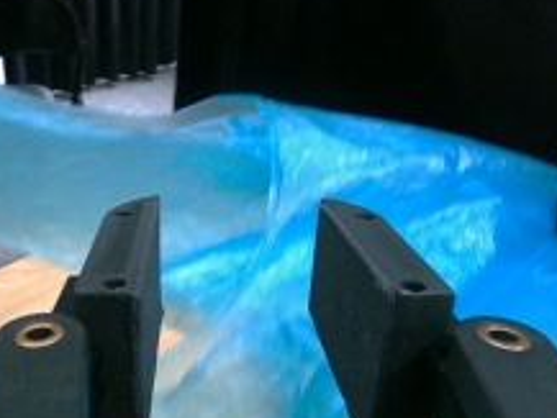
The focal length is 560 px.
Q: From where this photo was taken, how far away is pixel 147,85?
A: Depth: 2.64 metres.
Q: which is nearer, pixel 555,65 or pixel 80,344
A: Pixel 80,344 is nearer the lens.
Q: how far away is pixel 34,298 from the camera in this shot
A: 0.46 metres or so.
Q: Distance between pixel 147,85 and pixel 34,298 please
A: The distance is about 2.32 metres.
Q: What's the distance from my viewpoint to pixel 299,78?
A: Around 1.60 metres.
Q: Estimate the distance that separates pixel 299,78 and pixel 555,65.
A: They're about 0.62 metres apart.
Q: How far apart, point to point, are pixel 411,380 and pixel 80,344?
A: 0.05 metres
